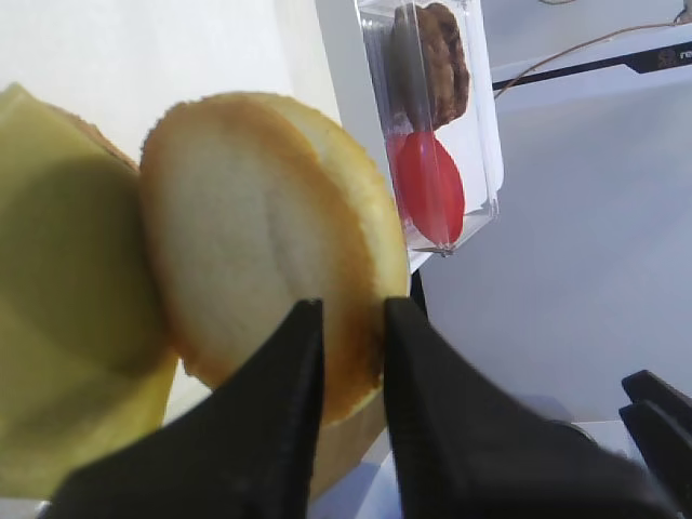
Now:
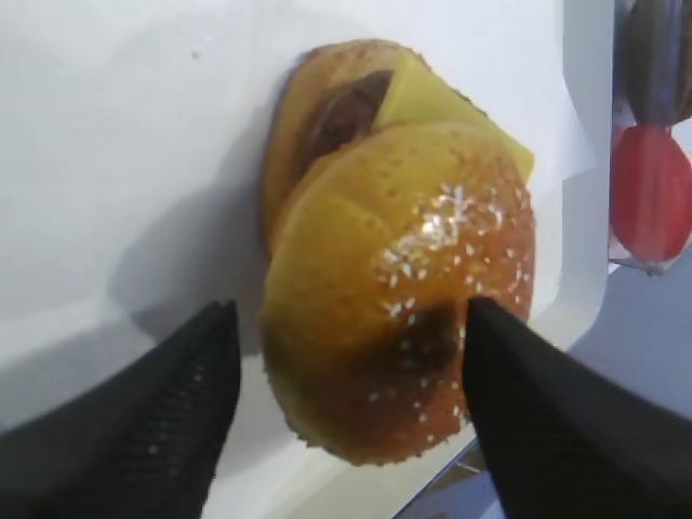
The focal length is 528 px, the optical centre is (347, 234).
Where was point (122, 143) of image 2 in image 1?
out of view
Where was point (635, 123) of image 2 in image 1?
[412, 131]
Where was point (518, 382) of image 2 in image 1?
on the gripper
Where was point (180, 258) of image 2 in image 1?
out of view
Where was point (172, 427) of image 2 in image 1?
on the gripper
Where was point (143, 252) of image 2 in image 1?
out of view
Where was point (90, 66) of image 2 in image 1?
out of view
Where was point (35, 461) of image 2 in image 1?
on the gripper
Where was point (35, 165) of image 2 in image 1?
out of view
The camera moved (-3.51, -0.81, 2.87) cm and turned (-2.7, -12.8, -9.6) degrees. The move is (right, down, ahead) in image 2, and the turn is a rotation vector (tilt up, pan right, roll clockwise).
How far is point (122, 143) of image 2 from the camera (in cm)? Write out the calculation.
In image 1: out of view, so can't triangulate
Estimated depth ≈ 13.0 cm
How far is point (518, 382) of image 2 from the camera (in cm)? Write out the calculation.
In image 1: it moves with the camera, so can't triangulate
Estimated depth ≈ 8.9 cm
